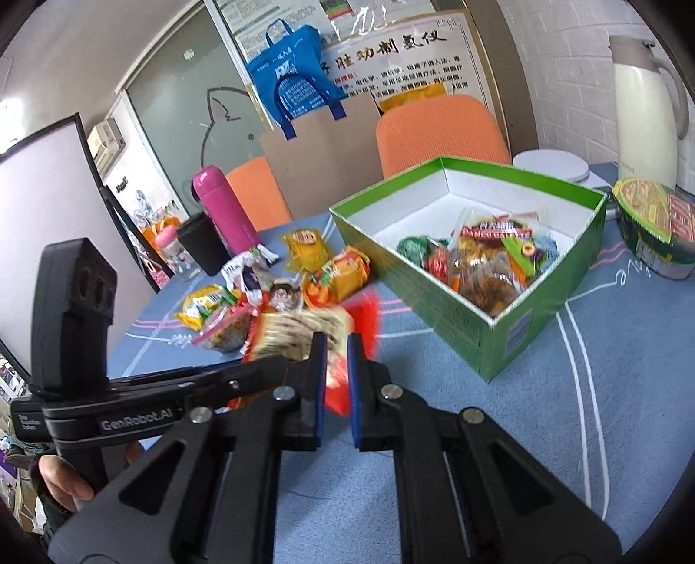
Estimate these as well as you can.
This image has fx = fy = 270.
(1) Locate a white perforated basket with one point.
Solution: White perforated basket not found.
(2) Is there a green box in view? Return a boolean.
Solution: True
